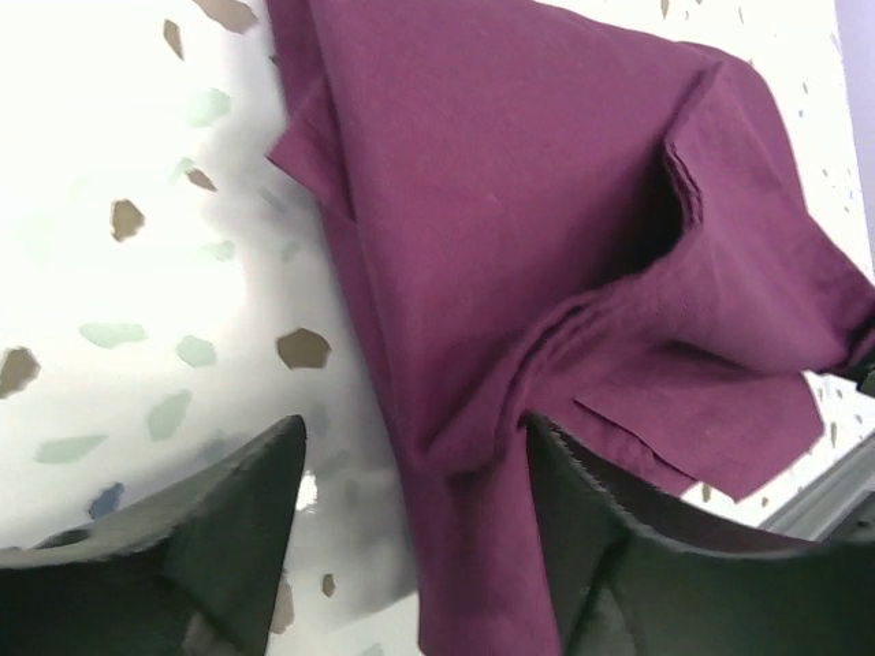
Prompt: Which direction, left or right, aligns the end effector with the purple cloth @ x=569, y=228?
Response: From what I can see, right.

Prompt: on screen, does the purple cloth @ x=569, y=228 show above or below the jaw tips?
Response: The purple cloth @ x=569, y=228 appears above the jaw tips in the camera image.

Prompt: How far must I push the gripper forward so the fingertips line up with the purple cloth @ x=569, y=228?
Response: 0.073 meters ahead.

